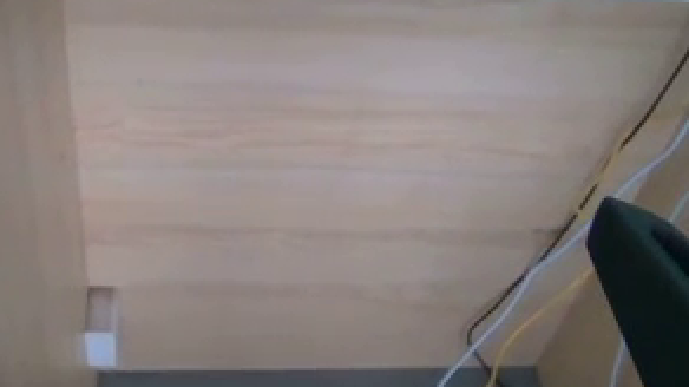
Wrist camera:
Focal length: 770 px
farther object (the surface at 192,263 | the surface at 109,105): The surface at 192,263.
the surface at 673,43 distance from lens: 38.6in.
nearer the camera, the surface at 463,336 or the surface at 232,204: The surface at 232,204.
